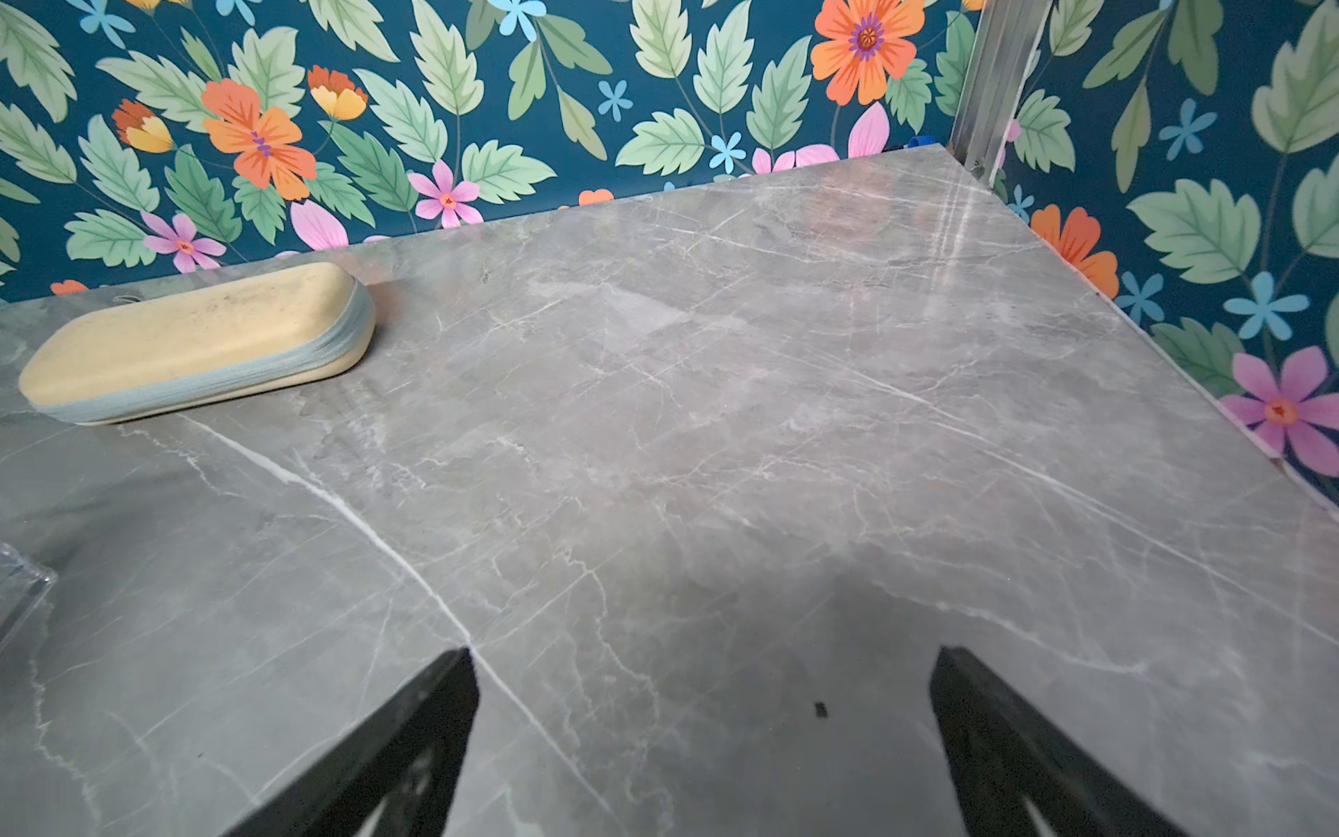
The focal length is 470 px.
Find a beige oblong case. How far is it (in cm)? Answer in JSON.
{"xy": [276, 329], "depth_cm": 25.2}
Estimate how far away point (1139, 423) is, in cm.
20.7
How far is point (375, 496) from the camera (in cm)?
23.0
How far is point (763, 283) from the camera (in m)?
0.302
